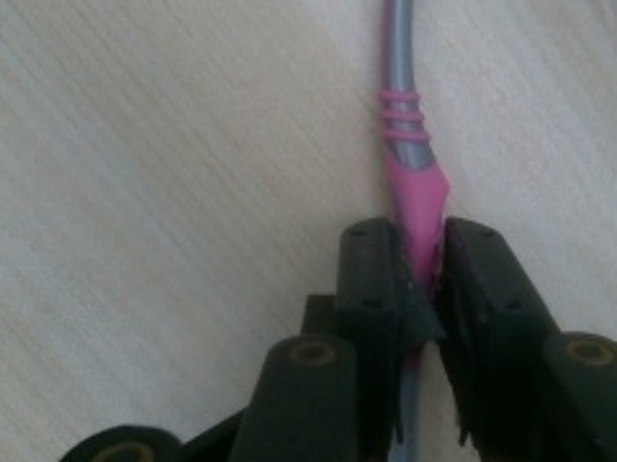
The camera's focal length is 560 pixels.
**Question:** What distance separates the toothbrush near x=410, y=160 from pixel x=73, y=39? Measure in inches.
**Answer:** about 2.8 in

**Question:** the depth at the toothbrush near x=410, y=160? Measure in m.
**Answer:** about 0.100 m

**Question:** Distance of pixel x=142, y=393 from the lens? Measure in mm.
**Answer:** about 122 mm

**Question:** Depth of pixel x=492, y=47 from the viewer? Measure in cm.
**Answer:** about 10.9 cm

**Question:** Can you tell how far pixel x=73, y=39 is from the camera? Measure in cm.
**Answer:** about 11.3 cm

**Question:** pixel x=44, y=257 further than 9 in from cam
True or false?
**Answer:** false

